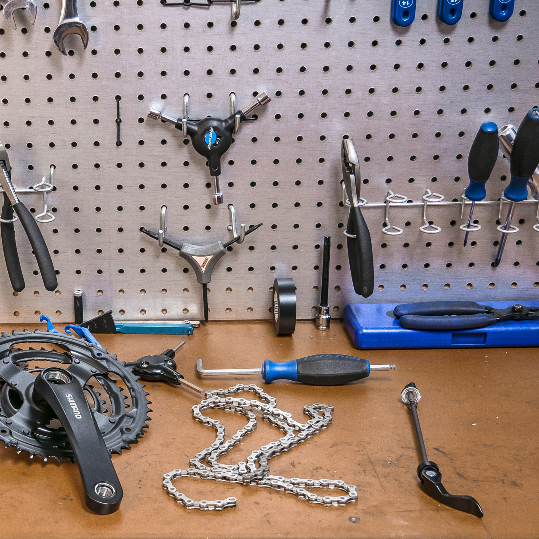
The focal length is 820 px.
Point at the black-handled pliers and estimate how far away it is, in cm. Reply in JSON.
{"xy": [357, 224], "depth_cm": 88.8}
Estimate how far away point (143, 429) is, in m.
0.781
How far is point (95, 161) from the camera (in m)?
0.930
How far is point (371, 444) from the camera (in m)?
0.763
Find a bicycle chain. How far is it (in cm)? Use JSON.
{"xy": [256, 455], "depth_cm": 74.3}
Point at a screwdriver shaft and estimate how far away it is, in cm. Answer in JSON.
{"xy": [504, 234], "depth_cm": 94.7}
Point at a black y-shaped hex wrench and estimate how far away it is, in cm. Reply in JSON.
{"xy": [201, 258], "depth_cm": 94.9}
